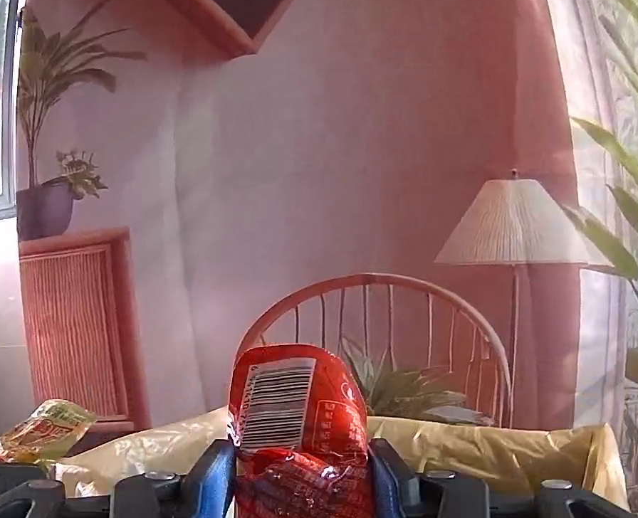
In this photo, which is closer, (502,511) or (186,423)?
(502,511)

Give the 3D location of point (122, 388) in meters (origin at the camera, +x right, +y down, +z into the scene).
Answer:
(-0.286, 0.185, 0.721)

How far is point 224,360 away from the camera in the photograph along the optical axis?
0.726 meters

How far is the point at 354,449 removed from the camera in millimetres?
124

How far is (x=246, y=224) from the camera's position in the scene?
72.1cm

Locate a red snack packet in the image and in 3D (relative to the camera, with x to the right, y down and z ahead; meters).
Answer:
(302, 415), at (-0.004, 0.041, 0.134)

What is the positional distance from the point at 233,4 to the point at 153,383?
0.568m

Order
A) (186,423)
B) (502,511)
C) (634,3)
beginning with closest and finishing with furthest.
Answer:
(502,511), (186,423), (634,3)

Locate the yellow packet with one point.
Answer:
(45, 426)

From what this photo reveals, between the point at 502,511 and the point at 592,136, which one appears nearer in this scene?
the point at 502,511

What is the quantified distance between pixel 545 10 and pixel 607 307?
0.462 meters

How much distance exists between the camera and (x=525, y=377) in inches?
28.16

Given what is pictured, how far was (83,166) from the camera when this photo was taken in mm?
720

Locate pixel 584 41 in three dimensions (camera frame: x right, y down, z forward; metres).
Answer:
(0.410, -0.348, 0.704)

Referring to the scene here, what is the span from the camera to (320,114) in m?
0.716

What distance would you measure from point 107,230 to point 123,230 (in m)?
0.025

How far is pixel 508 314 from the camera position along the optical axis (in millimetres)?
713

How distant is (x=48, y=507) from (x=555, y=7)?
0.874 m

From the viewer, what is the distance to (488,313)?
71.4 cm
